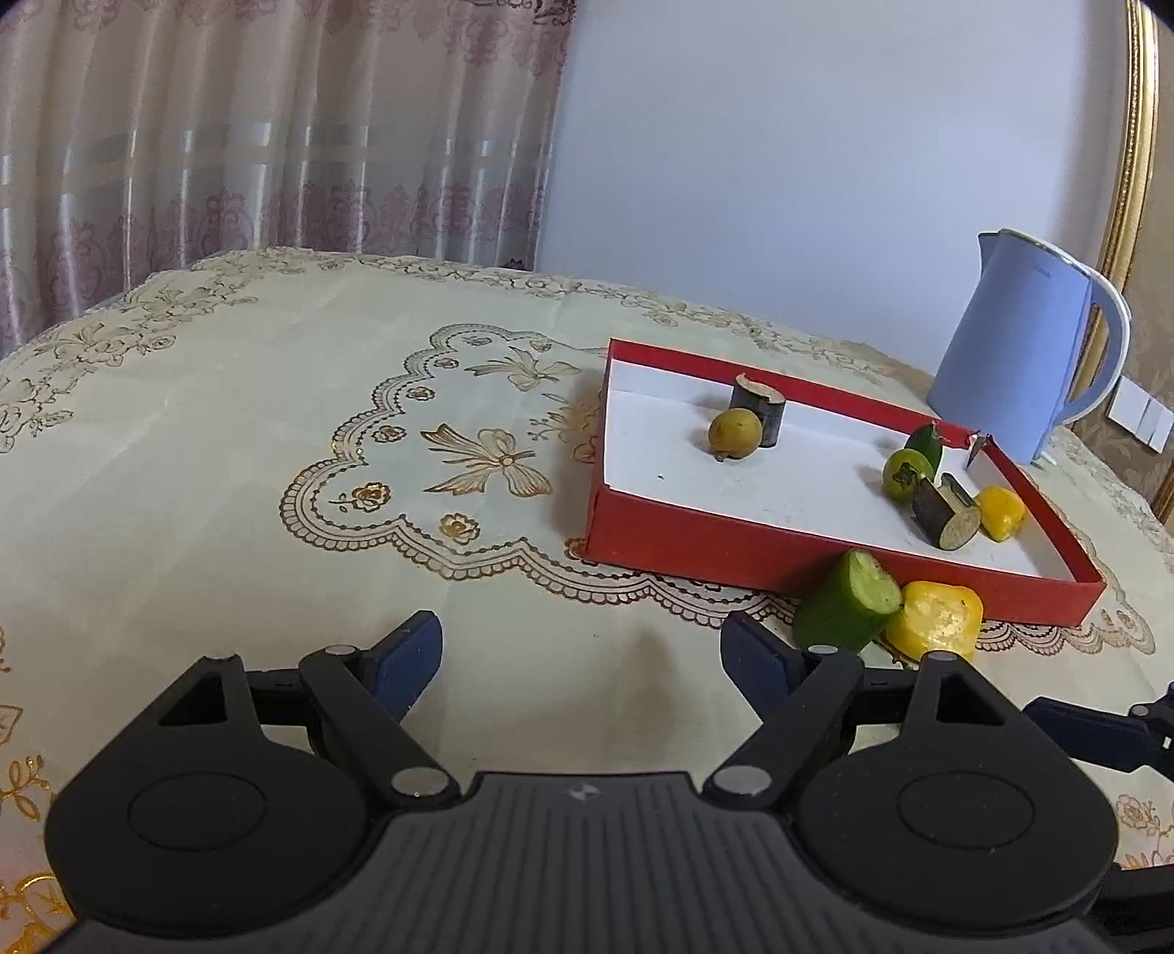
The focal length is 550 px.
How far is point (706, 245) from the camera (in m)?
1.14
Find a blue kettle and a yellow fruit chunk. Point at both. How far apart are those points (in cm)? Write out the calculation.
Blue kettle: pixel (1009, 365), depth ≈ 42.1 cm
Yellow fruit chunk: pixel (735, 432), depth ≈ 29.3 cm
Difference in the image plane ≈ 35.8 cm
Depth difference = 42.1 - 29.3 = 12.8 cm
Distance = sqrt(difference in the image plane^2 + depth difference^2) = sqrt(35.8^2 + 12.8^2) = 38.0 cm
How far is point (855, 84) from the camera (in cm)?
81.5
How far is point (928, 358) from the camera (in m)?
1.06
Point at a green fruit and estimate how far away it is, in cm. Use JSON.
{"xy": [907, 465], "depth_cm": 29.4}
